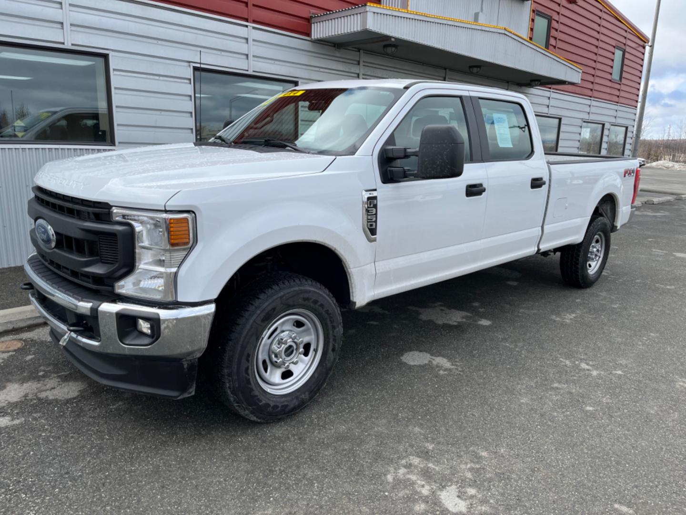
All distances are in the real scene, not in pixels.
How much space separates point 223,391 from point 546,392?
83.4 inches

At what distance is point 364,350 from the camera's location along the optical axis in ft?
13.4

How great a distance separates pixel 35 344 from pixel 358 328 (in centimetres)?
258

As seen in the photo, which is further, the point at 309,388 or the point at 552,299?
the point at 552,299

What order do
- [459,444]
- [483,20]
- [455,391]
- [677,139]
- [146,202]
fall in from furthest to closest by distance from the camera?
1. [677,139]
2. [483,20]
3. [455,391]
4. [459,444]
5. [146,202]

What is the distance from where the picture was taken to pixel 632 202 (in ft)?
21.2

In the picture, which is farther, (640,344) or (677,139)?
(677,139)

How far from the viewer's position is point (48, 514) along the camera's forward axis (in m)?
2.28

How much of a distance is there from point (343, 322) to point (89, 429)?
2.37m

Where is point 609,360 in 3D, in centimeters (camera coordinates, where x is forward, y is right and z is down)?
(402, 205, 79)

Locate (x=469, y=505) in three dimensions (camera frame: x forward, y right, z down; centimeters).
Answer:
(240, 58, 114)

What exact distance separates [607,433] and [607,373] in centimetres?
89

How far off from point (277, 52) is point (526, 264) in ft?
15.7

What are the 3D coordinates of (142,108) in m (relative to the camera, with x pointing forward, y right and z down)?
(6.63, -2.54, -1.90)

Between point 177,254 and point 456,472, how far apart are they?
175cm

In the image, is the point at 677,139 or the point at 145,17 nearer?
the point at 145,17

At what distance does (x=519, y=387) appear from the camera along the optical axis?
3535mm

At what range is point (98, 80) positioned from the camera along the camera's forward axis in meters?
6.29

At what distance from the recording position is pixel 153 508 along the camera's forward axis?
234 centimetres

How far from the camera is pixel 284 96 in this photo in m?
4.32

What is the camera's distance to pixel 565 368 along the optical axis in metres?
3.85

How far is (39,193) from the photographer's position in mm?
3109

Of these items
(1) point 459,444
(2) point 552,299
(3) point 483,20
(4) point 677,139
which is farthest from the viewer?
(4) point 677,139
